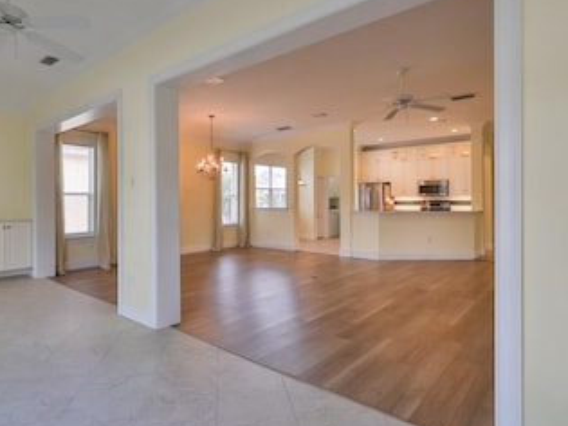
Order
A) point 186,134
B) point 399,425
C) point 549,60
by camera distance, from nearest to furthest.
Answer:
point 549,60, point 399,425, point 186,134

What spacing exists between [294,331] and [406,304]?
163 centimetres

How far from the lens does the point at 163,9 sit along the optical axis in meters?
3.00

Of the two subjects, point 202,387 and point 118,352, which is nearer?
point 202,387

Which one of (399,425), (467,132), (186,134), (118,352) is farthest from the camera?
(467,132)

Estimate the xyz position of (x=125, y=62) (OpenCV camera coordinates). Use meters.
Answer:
(-1.70, -1.58, 3.56)

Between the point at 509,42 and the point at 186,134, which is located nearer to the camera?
the point at 509,42

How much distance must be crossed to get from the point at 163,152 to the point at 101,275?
3447 mm

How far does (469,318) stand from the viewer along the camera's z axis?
4081 mm

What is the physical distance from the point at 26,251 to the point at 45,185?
111 centimetres

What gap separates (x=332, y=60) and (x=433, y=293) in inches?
123

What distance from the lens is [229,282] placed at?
18.0 ft

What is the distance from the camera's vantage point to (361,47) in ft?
13.3

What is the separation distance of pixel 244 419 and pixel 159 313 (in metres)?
1.63

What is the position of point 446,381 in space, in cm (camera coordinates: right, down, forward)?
(99, 109, 269)

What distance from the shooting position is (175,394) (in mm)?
2258

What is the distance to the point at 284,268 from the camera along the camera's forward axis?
6733mm

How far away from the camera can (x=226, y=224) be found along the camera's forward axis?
9.24 meters

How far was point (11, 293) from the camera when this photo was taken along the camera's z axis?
4.37m

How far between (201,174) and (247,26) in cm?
613

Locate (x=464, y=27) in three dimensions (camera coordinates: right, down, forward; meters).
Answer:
(1.62, -1.77, 3.80)

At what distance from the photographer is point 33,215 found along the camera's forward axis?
537 cm

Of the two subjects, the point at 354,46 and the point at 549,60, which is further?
the point at 354,46
